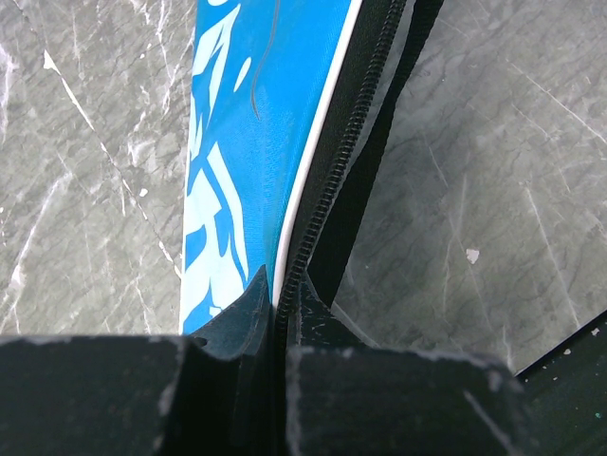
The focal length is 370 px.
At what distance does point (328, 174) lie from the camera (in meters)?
0.105

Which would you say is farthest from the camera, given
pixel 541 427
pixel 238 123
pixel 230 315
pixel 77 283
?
pixel 77 283

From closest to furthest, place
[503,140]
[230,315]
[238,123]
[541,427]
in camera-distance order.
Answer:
[230,315]
[238,123]
[541,427]
[503,140]

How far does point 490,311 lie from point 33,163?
369 mm

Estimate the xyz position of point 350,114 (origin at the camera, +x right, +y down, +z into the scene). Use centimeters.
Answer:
(1.4, -3.3, 10.5)

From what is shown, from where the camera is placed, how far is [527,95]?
0.257 metres

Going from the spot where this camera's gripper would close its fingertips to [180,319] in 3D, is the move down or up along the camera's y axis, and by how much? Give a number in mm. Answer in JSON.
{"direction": "down", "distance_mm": 45}

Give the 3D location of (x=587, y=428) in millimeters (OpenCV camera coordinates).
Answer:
(165, 115, 213)

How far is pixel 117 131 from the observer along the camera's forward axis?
30.2 centimetres

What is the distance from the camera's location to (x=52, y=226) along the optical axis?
0.966ft

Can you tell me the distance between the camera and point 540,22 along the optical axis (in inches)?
10.45

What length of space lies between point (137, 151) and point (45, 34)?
156mm

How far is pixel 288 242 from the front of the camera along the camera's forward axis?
107 millimetres

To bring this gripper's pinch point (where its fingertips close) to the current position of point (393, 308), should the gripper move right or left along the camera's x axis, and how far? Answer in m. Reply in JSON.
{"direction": "right", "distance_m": 0.066}

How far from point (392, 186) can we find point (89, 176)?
0.782ft

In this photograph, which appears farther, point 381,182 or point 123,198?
point 123,198

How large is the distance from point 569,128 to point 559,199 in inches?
2.00

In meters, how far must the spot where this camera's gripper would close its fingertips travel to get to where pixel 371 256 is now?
0.116

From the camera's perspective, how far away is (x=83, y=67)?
0.319 metres

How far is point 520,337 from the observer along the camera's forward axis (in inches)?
9.03

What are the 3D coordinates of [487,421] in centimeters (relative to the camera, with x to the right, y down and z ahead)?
(1.5, 1.6, 3.0)

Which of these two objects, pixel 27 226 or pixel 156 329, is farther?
pixel 27 226

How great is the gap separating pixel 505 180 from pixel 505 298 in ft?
0.259

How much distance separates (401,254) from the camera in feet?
0.819

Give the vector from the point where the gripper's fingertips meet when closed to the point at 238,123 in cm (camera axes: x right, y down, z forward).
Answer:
(-2.5, -7.0, 3.3)

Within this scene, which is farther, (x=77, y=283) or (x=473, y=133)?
(x=77, y=283)
